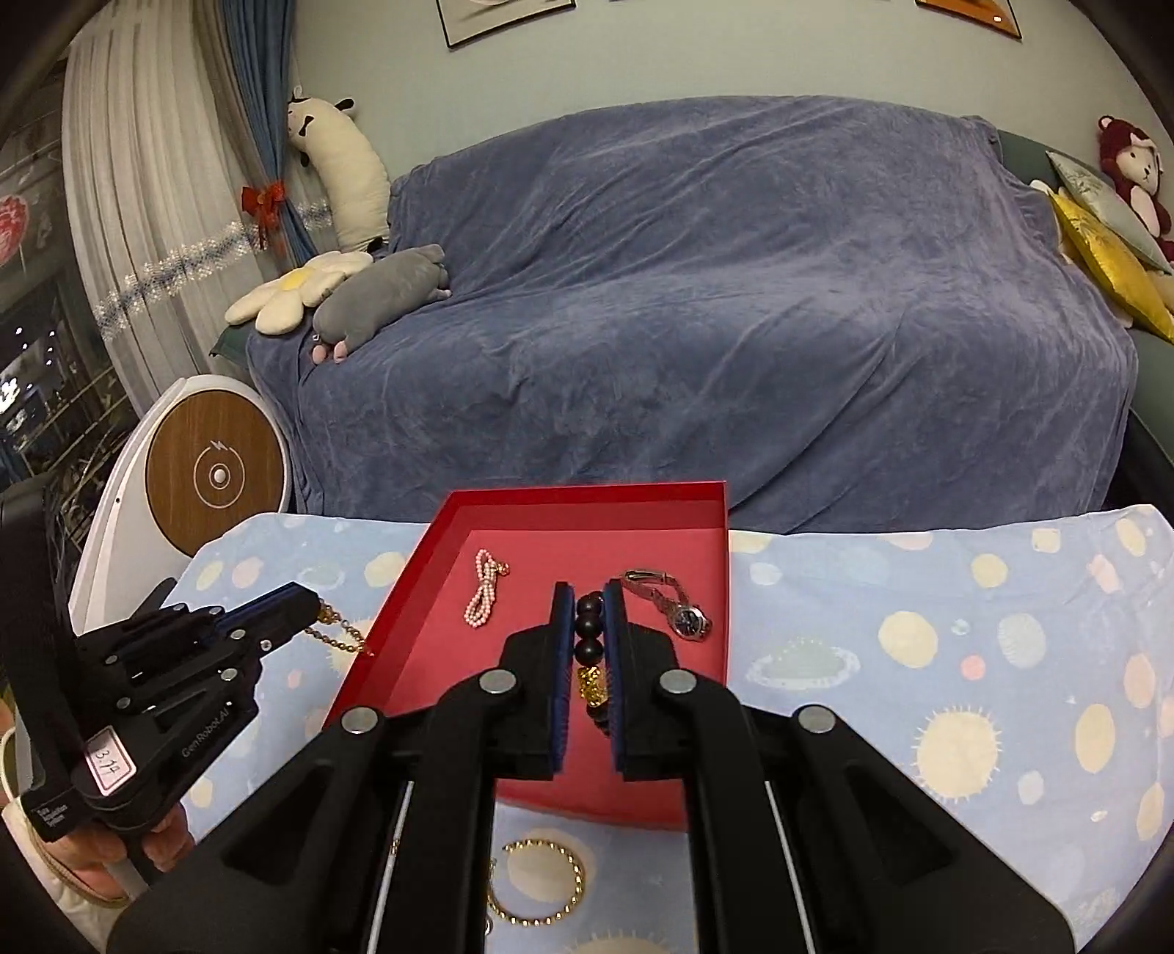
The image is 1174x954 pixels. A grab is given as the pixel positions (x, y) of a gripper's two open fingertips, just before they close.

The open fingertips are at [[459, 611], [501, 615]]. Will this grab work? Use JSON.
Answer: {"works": true}

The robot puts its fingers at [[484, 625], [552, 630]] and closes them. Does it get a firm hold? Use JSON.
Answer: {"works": false, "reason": "slips"}

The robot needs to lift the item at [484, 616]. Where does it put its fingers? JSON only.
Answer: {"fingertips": [[456, 579], [522, 584]]}

